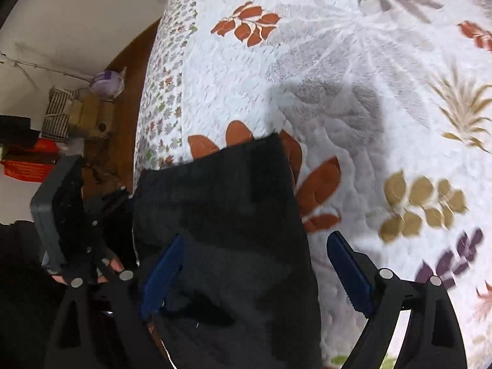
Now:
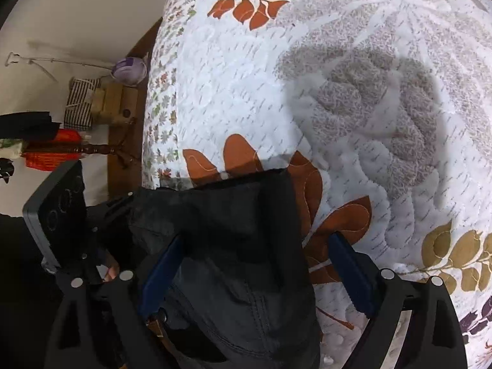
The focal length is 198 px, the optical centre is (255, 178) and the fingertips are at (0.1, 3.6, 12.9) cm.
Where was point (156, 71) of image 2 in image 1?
[159, 76]
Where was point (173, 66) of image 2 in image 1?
[178, 71]
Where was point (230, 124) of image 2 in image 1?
[231, 113]
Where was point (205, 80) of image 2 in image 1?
[210, 82]
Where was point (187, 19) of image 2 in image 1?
[189, 34]
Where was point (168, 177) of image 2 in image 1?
[170, 163]
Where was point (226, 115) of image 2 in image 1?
[228, 107]
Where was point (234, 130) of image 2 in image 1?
[234, 117]
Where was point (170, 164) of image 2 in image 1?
[173, 151]
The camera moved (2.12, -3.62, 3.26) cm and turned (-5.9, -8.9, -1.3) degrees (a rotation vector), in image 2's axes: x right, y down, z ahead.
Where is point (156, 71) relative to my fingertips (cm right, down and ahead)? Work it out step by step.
In image 1: (159, 76)
Lens distortion: significant, but it mostly cancels in the depth
Without the rotation = (159, 76) rotated by (5.9, 8.9, 1.3) degrees = (193, 54)
Shift in x = 193 - 156 = 37 px
Pixels from centre = 193 - 255 = -62 px
Depth = (focal length * move right - pixels from centre * move ahead) / shift = (198 * 2.12 - (-62) * 3.26) / 37 = (419.76 - (-202.12)) / 37 = 621.88 / 37 = 16.8 cm
Right of the camera ~ -10.5 cm
Down from the camera ~ -11.4 cm
Offset = (right, down, depth) - fingertips = (-10.5, -11.4, 16.8) - (0.1, 3.6, 12.9) = (-10.6, -15.0, 3.9) cm
If I closed now, would that point be between the fingertips? no
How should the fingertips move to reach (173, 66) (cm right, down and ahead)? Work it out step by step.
In image 1: (178, 71)
Lens distortion: significant, but it mostly cancels in the depth
Without the rotation = (178, 71) rotated by (5.9, 8.9, 1.3) degrees = (211, 47)
Shift in x = 211 - 173 = 38 px
Pixels from centre = 211 - 255 = -44 px
Depth = (focal length * move right - pixels from centre * move ahead) / shift = (198 * 2.12 - (-44) * 3.26) / 38 = (419.76 - (-143.44)) / 38 = 563.2 / 38 = 14.8 cm
Right of the camera ~ -7.5 cm
Down from the camera ~ -10.2 cm
Offset = (right, down, depth) - fingertips = (-7.5, -10.2, 14.8) - (0.1, 3.6, 12.9) = (-7.6, -13.8, 1.9) cm
If I closed now, would that point be between the fingertips? no
